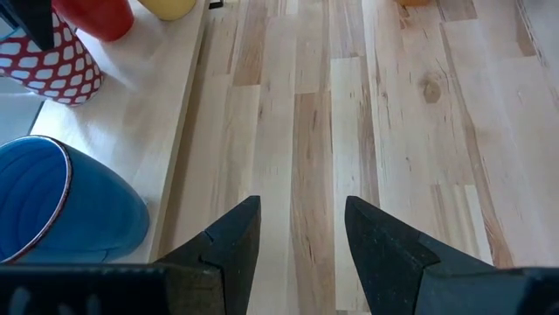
**Question:** Do you disagree or agree: the gripper isn't to the right of the blue mug located at x=74, y=217 in the wrist camera image.
**Answer:** disagree

**Question:** In a top-to-bottom list of what's in the photo, would the red-patterned white mug located at x=58, y=73 be placed after the blue mug located at x=74, y=217?
**Answer:** no

**Question:** To crop the red mug located at x=101, y=17 out of the photo while keeping the red-patterned white mug located at x=58, y=73, which edge should you trim from: top or bottom?
**Answer:** top

**Question:** If the goal is to get the blue mug located at x=74, y=217 nearer the photo's vertical midline, should I tap its right or left side?
**Answer:** left

